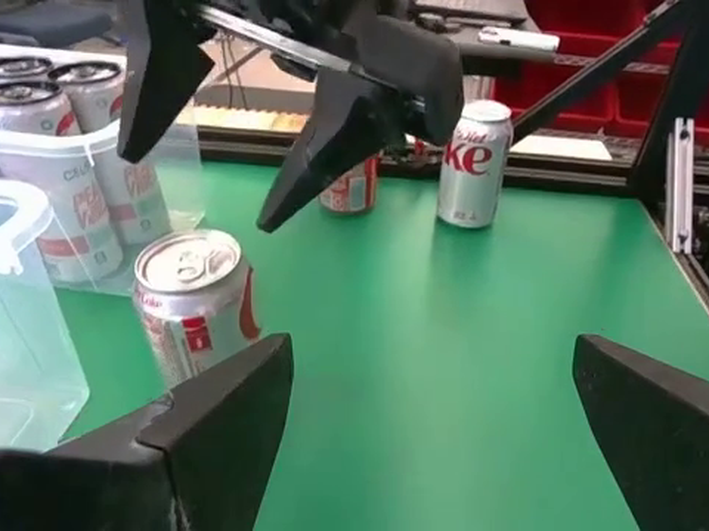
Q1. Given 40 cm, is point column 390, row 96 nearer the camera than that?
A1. yes

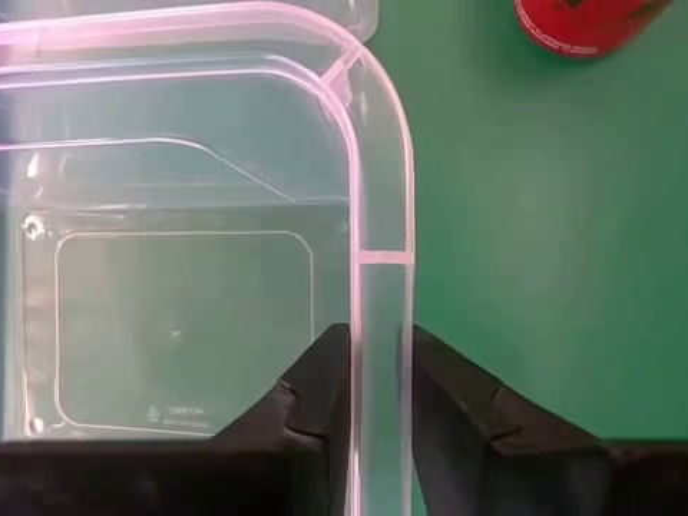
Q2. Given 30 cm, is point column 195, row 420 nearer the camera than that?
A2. yes

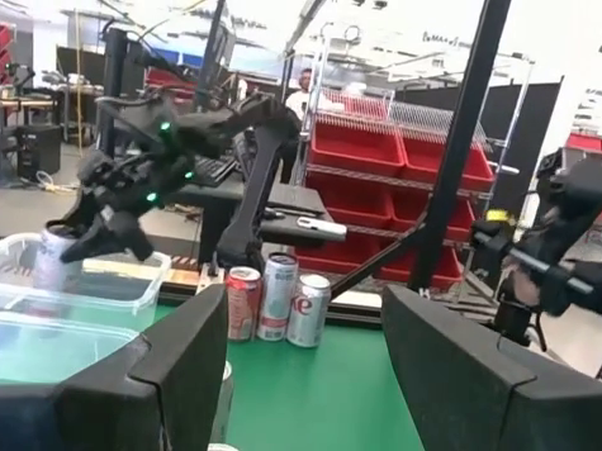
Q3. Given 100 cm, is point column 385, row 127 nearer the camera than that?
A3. no

